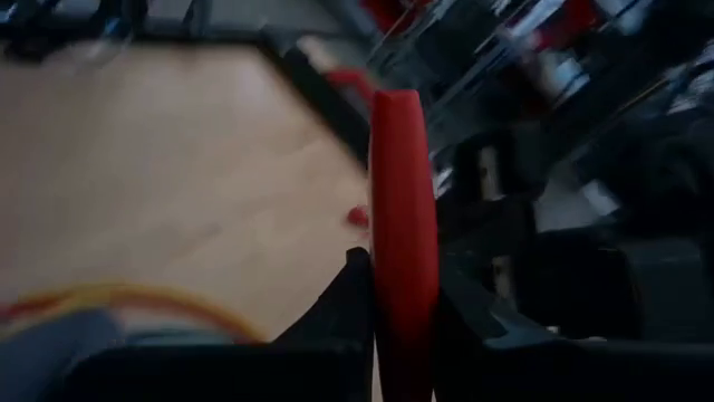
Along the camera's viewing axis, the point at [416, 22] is 3058 millimeters out.
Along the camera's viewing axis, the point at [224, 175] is 338 millimeters out.
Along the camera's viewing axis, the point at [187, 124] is 344 millimeters out.
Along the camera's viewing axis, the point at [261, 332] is 272 millimeters out.
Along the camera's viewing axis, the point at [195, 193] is 306 millimeters out.
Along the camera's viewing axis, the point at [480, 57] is 2322 millimeters out.
